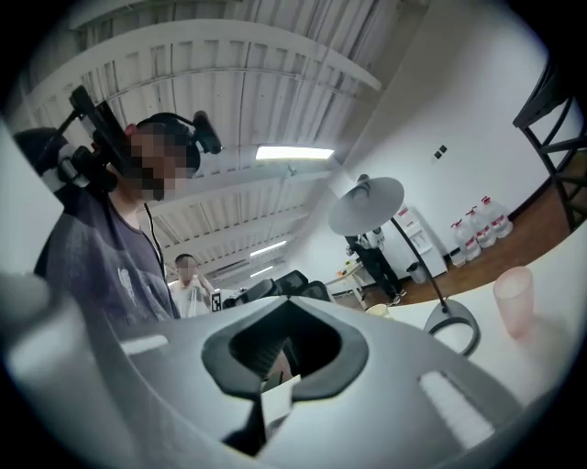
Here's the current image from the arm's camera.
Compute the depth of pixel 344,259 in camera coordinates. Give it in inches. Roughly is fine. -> 132
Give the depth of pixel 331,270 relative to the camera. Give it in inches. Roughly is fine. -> 152
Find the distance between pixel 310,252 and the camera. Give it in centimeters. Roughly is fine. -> 454
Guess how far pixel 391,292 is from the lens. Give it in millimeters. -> 1846
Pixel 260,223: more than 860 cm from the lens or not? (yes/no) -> no
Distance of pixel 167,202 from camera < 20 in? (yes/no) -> no
